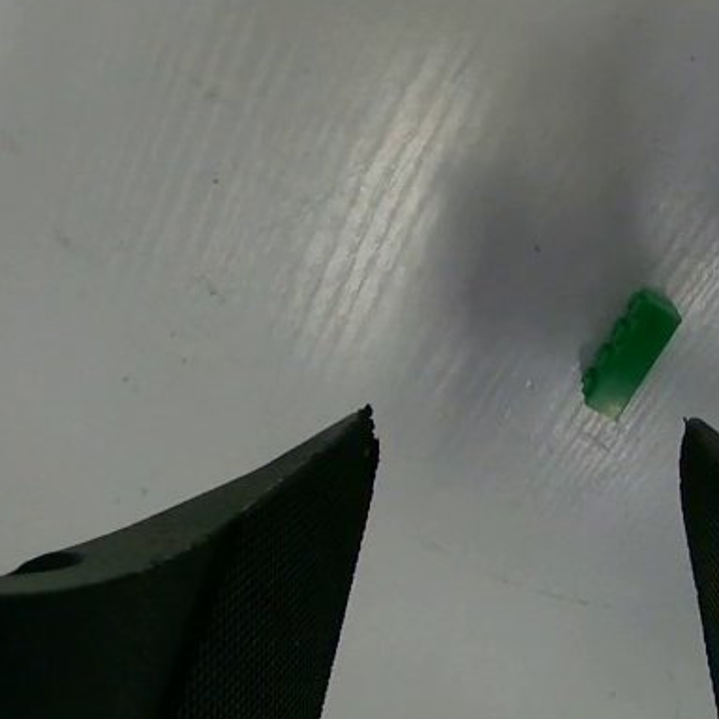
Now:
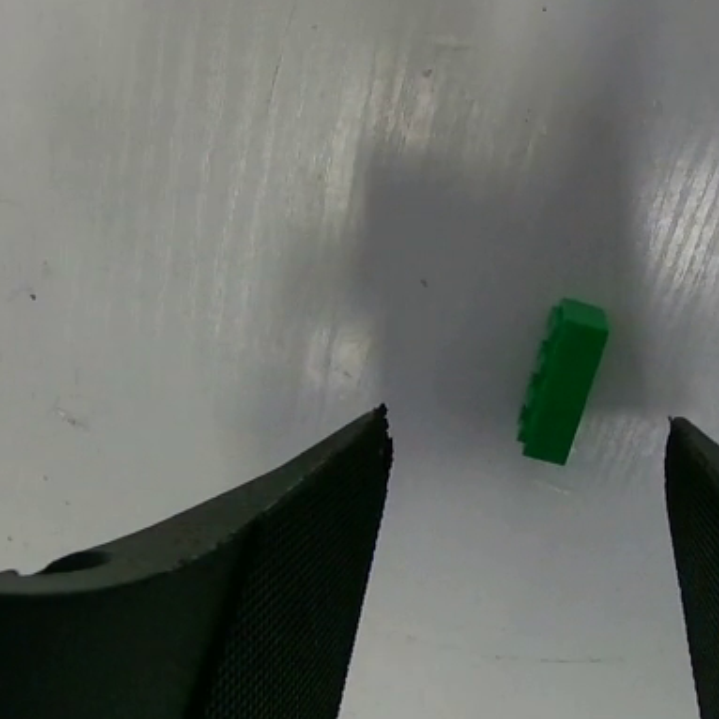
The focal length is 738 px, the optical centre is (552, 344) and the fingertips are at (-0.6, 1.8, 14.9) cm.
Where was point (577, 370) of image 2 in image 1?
[646, 346]
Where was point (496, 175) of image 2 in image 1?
[617, 178]
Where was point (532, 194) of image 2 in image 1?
[641, 199]
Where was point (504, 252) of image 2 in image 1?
[607, 239]
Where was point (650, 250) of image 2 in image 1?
out of view
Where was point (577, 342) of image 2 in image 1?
[653, 323]
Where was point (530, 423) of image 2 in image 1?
[595, 381]
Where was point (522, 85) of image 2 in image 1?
[658, 114]
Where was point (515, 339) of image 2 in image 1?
[596, 311]
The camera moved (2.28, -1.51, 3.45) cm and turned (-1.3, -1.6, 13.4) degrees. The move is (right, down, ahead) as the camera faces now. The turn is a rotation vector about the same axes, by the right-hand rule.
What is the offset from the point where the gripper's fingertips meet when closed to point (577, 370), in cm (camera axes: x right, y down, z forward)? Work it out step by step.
Match in image 1: (646, 346)
Lens distortion: small
Corrected for the turn = (646, 346) rotated by (1.3, 1.6, -13.4) degrees = (663, 305)
Shift in x = 663 - 577 = 86 px
Pixels from centre = 663 - 552 = 111 px
Depth = (focal length * move right - pixels from centre * move ahead) / shift = (738 * 2.28 - 111 * 3.45) / 86 = (1682.64 - 382.95) / 86 = 1299.69 / 86 = 15.1 cm
Right of the camera = (x - centre x) * depth / focal length = (577 - 552) * 15.1 / 738 = 0.5 cm
Down from the camera = (y - centre y) * depth / focal length = (370 - 344) * 15.1 / 738 = 0.5 cm
From the fingertips = (right, down, depth) - fingertips = (0.5, 0.5, 15.1) - (-0.6, 1.8, 14.9) = (1.1, -1.3, 0.2) cm
If I closed now, would that point be between the fingertips? maybe
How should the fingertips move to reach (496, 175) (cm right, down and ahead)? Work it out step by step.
Match in image 1: (617, 178)
Lens distortion: small
Corrected for the turn = (617, 178) rotated by (1.3, 1.6, -13.4) degrees = (595, 147)
Shift in x = 595 - 496 = 99 px
Pixels from centre = 595 - 552 = 43 px
Depth = (focal length * move right - pixels from centre * move ahead) / shift = (738 * 2.28 - 43 * 3.45) / 99 = (1682.64 - 148.35) / 99 = 1534.29 / 99 = 15.5 cm
Right of the camera = (x - centre x) * depth / focal length = (496 - 552) * 15.5 / 738 = -1.2 cm
Down from the camera = (y - centre y) * depth / focal length = (175 - 344) * 15.5 / 738 = -3.5 cm
From the fingertips = (right, down, depth) - fingertips = (-1.2, -3.5, 15.5) - (-0.6, 1.8, 14.9) = (-0.6, -5.3, 0.6) cm
If I closed now, would that point be between the fingertips? no
